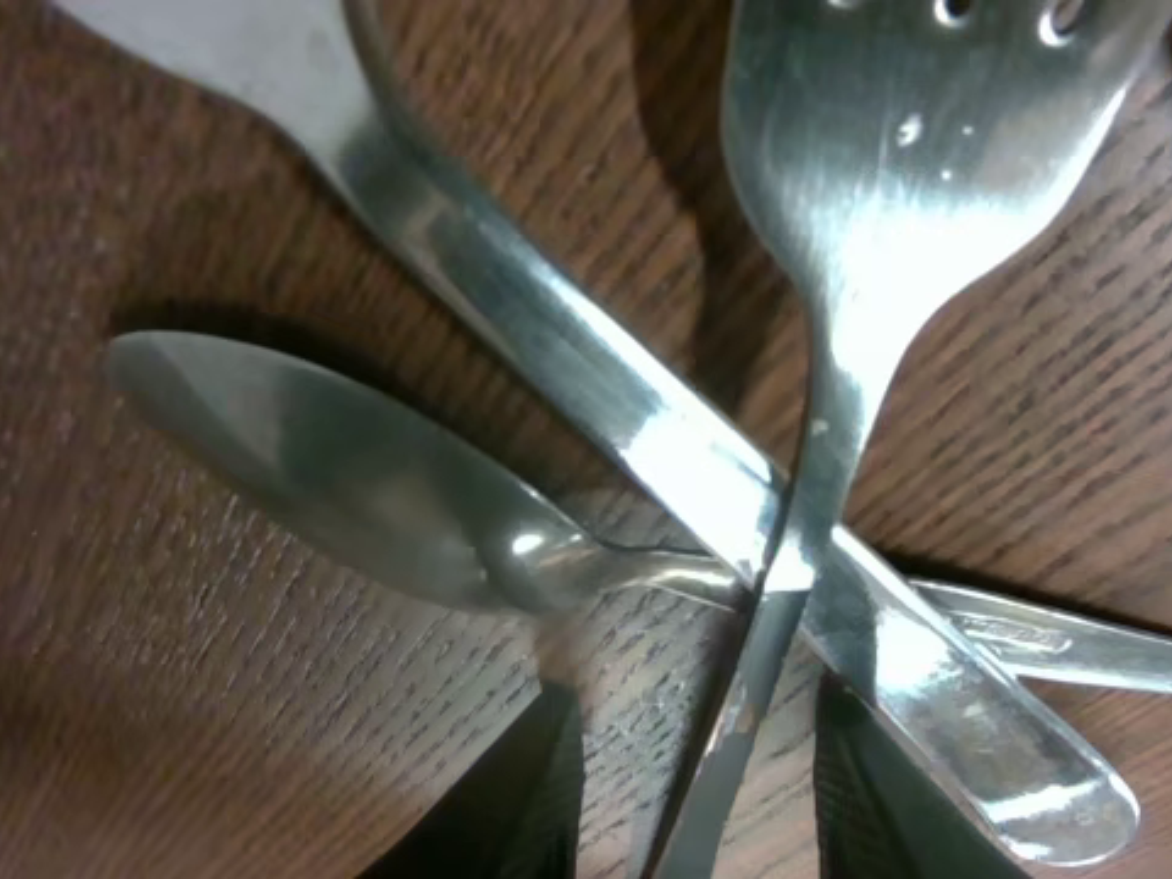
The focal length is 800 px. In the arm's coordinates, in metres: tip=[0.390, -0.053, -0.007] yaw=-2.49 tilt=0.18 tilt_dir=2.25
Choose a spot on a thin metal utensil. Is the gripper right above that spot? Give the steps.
Thin metal utensil: pixel (362, 477)
Spot straight below the gripper: (687, 712)
Offset right in the picture ≈ -0.031 m
Offset up in the picture ≈ 0.037 m
Picture right, in the arm's axes = (cos(yaw), sin(yaw)) = (cos(-2.49), sin(-2.49)) = (-0.795, -0.606)
Picture up, in the arm's axes = (-sin(yaw), cos(yaw)) = (0.606, -0.795)
Move = offset right × picture right + offset up × picture up = -0.031 × (-0.795, -0.606) + 0.037 × (0.606, -0.795) = (0.047, -0.011) m
Target = tip + move = (0.390, -0.053) + (0.047, -0.011) = (0.437, -0.064) m
Distance to move = √(0.047² + (-0.011)²) = 0.048 m
Lined up (within 0.02 m)? 0.048 ≥ 0.02, so no
